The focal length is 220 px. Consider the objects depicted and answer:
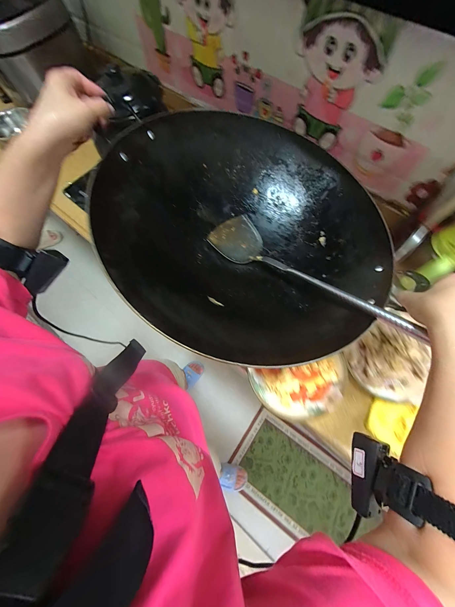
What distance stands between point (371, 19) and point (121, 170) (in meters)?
0.50

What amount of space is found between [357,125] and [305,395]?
0.60m

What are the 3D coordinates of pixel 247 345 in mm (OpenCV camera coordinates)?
(25, 53, 282)

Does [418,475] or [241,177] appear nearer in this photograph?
[418,475]

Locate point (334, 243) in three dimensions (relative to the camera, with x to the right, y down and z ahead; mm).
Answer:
(206, -114, 424)

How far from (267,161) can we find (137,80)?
0.34 meters

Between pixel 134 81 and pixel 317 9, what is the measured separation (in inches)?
15.07

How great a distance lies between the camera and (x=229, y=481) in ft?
3.29

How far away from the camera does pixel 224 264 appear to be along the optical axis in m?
0.42

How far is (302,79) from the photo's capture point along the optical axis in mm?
505

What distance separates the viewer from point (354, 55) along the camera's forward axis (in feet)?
1.39

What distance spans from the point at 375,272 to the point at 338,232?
0.378 ft

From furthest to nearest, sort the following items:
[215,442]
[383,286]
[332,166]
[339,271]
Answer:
[215,442] → [332,166] → [339,271] → [383,286]

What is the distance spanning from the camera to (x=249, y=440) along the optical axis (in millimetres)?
1133

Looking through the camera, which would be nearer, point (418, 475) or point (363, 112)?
point (418, 475)

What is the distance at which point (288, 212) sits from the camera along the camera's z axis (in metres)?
0.47

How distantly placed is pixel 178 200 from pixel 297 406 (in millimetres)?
462

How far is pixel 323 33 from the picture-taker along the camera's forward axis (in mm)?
422

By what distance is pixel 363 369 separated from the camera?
45.5 cm

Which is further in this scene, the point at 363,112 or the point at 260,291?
the point at 363,112

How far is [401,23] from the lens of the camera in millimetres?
364

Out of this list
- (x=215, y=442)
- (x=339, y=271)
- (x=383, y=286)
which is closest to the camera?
(x=383, y=286)

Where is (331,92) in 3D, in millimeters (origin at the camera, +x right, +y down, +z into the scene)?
(227, -461, 482)
